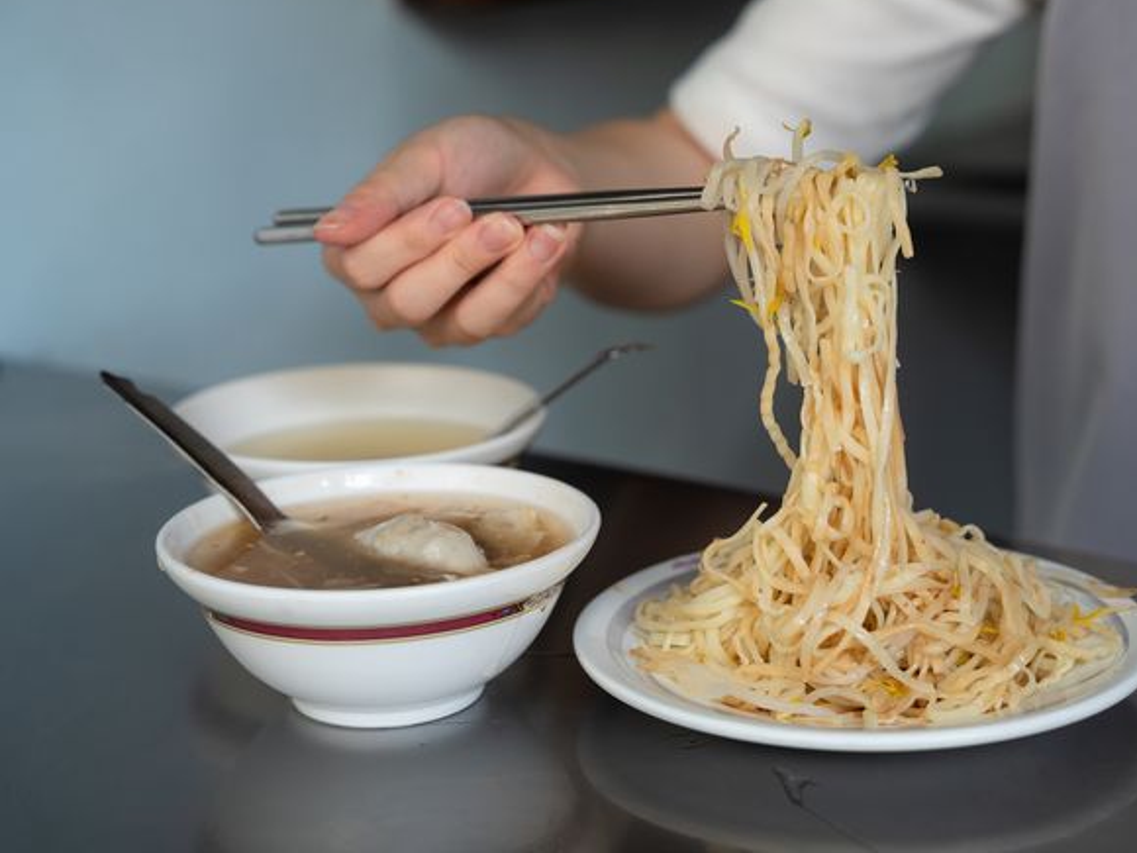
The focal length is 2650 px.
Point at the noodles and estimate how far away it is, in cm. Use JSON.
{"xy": [847, 499], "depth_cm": 101.6}
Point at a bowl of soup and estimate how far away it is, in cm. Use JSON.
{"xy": [385, 583], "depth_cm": 92.4}
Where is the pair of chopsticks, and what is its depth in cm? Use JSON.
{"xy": [522, 210], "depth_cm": 106.1}
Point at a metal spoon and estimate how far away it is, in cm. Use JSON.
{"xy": [251, 493], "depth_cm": 98.9}
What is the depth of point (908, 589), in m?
0.978
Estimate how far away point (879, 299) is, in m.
1.012
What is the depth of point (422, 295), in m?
1.114
